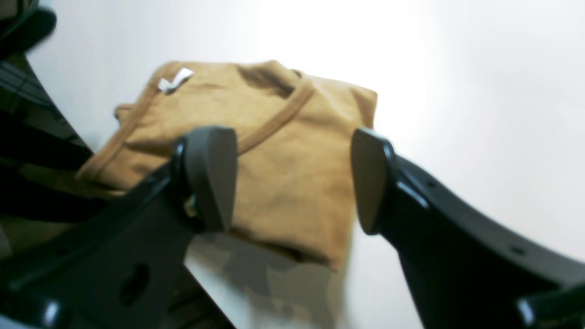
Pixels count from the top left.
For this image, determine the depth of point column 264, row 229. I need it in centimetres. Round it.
15

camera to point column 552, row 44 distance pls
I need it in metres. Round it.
0.20

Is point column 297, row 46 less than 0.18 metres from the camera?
No.

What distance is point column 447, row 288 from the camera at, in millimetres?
62

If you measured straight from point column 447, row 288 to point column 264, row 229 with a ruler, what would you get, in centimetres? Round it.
11

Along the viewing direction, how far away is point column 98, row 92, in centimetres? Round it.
28

